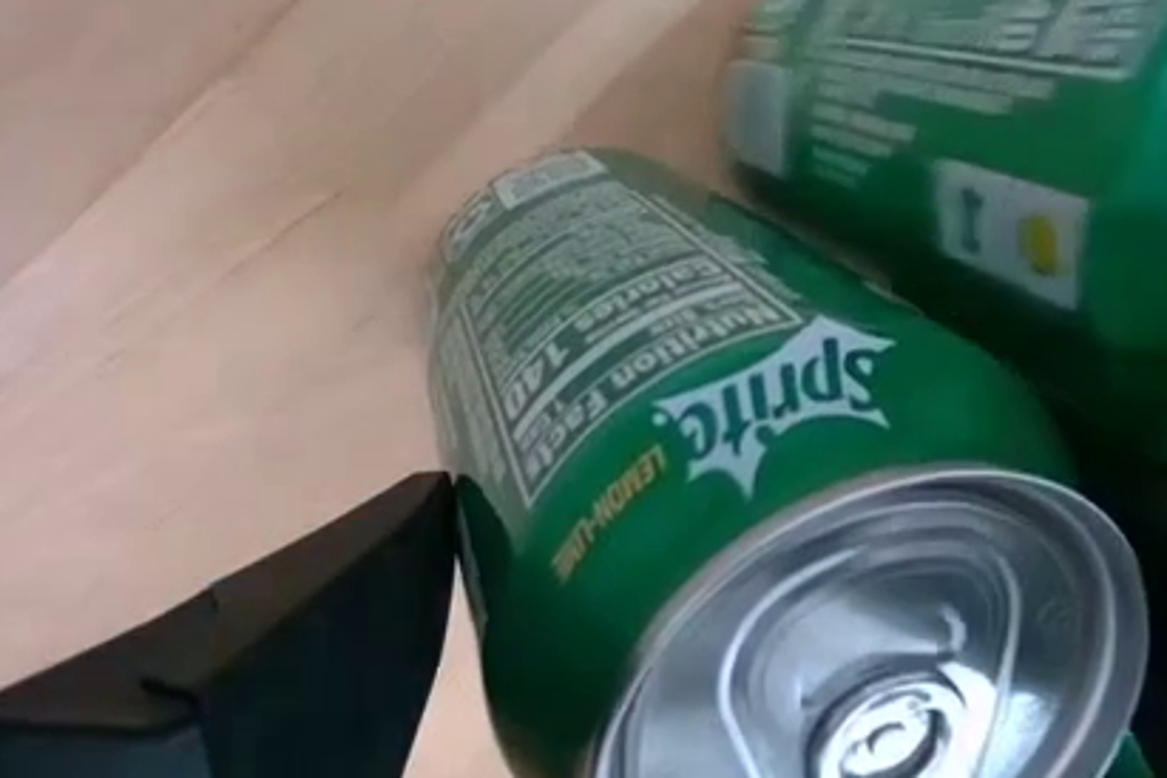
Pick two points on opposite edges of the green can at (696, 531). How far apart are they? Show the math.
True size ≈ 6.0 cm
Edge pixels: (462, 563), (1064, 483)
Apparent size = √((1064 - 462)² + (563 - 483)²) = 607 px
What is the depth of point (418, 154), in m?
0.17
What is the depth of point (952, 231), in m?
0.11
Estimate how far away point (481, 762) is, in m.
0.23
